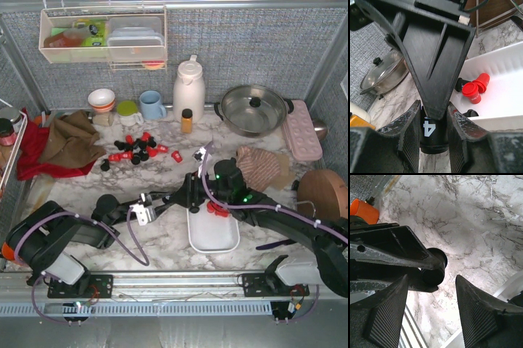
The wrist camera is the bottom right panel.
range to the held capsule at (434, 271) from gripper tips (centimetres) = 1.1
